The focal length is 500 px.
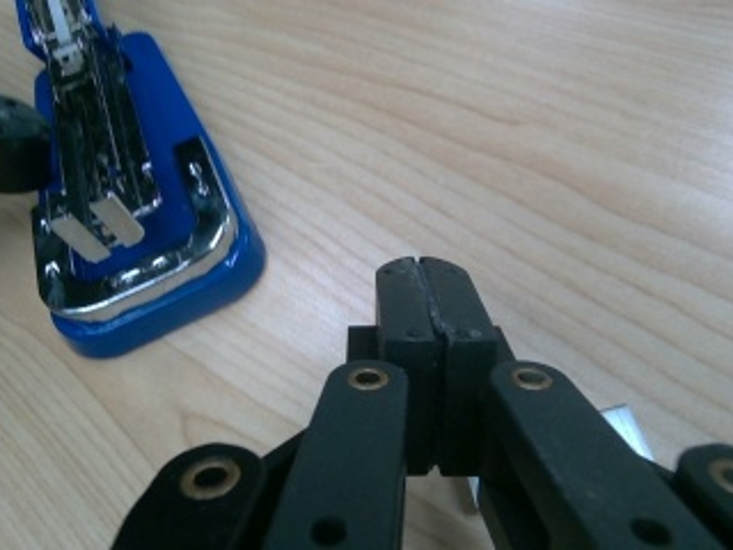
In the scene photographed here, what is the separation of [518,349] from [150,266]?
94 millimetres

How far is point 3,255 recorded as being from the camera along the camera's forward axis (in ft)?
0.526

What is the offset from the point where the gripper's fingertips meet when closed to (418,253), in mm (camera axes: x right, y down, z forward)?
(3, -12, 26)

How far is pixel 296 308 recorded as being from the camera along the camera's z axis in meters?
0.134

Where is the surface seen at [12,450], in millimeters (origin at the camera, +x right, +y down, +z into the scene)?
(-87, 43, 124)

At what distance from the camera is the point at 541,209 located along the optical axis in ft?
0.459

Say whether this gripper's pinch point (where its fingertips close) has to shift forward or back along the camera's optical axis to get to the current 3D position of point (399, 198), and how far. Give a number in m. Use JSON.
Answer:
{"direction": "forward", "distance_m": 0.037}

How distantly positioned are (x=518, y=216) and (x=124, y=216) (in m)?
0.101

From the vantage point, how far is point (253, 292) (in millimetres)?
139

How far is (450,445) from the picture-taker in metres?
0.076

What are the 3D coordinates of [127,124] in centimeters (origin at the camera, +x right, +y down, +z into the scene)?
(-6.8, -4.3, 14.2)

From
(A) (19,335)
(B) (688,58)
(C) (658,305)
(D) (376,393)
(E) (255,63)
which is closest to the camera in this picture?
(D) (376,393)

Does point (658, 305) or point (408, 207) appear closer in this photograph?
point (658, 305)

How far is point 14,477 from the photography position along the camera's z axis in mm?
121

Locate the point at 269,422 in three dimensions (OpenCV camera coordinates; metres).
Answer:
(-0.023, 0.035, 0.118)

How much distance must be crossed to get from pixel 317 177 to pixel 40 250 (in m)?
0.080

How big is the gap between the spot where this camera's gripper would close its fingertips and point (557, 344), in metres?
0.036

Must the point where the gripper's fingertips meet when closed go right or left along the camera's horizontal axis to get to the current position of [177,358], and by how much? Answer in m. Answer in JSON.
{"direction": "left", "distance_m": 0.061}

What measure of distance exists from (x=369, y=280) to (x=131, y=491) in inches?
2.98

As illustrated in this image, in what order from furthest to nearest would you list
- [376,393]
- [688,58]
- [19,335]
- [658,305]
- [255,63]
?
[255,63], [688,58], [19,335], [658,305], [376,393]

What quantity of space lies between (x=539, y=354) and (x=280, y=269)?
0.073 meters

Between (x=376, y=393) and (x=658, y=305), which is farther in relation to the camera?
(x=658, y=305)

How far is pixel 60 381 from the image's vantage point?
0.133 m

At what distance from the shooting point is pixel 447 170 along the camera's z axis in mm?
153

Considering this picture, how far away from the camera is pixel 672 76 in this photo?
0.161 m

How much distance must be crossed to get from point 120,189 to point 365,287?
6.4 centimetres

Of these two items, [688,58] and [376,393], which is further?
[688,58]
